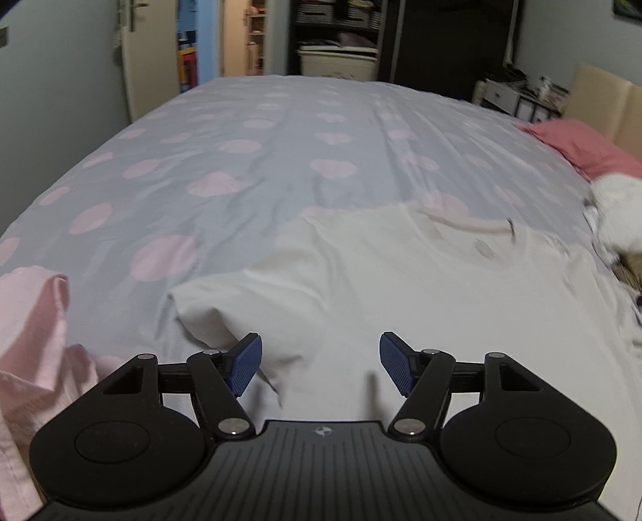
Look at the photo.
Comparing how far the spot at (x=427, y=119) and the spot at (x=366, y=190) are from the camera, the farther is the spot at (x=427, y=119).
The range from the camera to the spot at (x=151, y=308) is 9.0 inches.
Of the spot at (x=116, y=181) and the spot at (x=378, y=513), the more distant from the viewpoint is the spot at (x=116, y=181).
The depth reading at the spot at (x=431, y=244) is 12.8 inches.
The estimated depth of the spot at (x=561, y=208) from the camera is 18.5 inches.
